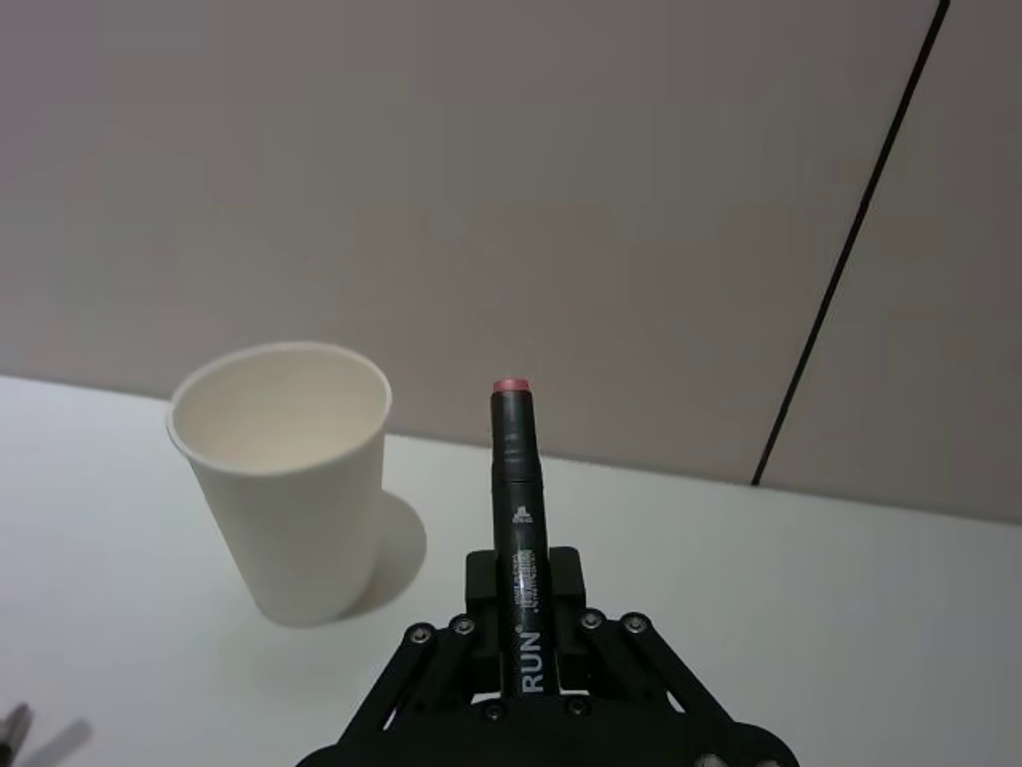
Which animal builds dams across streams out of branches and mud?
The beaver.
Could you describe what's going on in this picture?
A black gripper is holding a dark marker upright, with a reddish tip at its far end and pale lettering along its side. A plain paper cup stands to the left on a white surface, and behind it is a greyish wall with a dark line running down it. Part of another slim object peeks in at the lower left corner.
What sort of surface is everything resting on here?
A plain, smooth white surface.
What is the real-world size of the cup at (296, 497) at its longest? Tell me briefly.
Around 5 in long.
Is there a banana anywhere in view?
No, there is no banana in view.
Teleop here, how wide is the cup at (296, 497) so I can set the jaws? Tell me briefly.
Around 3 in, I'd say.
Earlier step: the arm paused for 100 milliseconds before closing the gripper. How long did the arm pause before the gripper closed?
It paused for 100 milliseconds.
